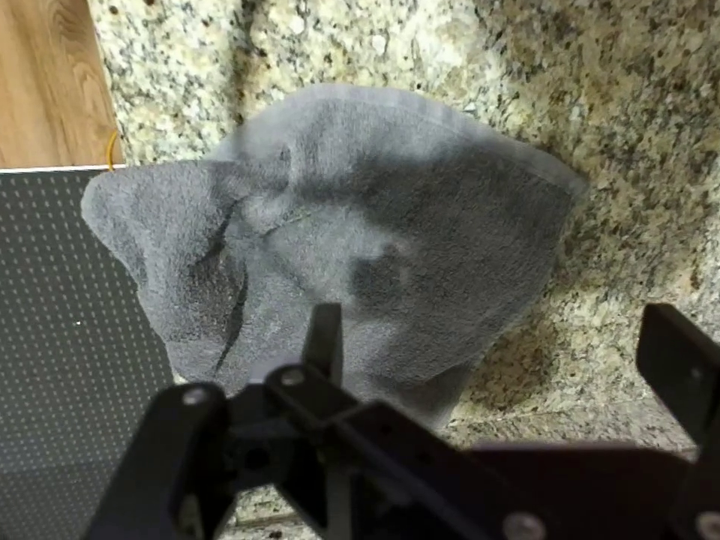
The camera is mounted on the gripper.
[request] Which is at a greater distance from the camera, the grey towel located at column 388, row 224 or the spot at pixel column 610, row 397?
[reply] the spot at pixel column 610, row 397
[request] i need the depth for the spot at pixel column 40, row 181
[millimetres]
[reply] 1253 millimetres
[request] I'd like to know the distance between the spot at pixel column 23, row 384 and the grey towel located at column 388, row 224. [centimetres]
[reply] 147.0 centimetres
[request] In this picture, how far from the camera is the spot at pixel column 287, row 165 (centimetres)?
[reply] 35.4 centimetres
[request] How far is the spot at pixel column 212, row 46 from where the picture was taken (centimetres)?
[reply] 36.1 centimetres
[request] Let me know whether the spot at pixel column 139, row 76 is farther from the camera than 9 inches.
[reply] yes
